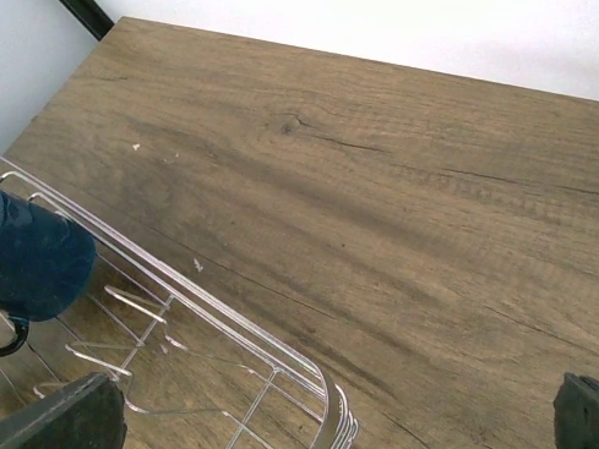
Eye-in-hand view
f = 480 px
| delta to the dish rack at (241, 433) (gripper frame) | 63 millimetres left / 183 millimetres down / 156 millimetres forward |
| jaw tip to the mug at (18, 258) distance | 349 millimetres |
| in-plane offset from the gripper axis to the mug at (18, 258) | 238 millimetres left / 97 millimetres down |
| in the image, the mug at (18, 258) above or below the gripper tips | above |
